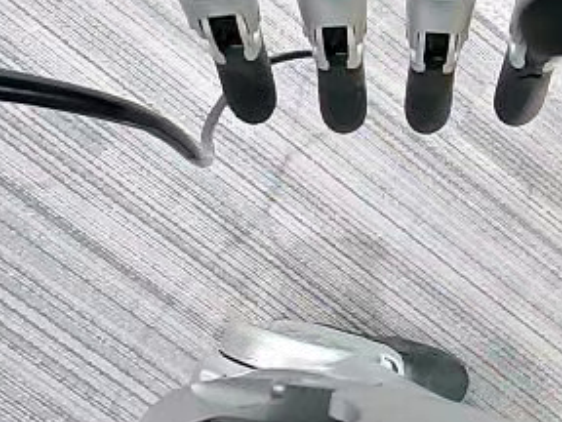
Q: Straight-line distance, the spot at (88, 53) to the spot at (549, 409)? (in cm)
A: 59.0
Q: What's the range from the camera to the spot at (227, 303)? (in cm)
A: 59.2
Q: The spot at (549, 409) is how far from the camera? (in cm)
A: 57.7
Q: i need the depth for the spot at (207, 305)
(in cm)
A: 59.2
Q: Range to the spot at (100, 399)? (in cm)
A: 57.6
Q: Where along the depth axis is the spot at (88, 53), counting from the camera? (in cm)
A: 62.6
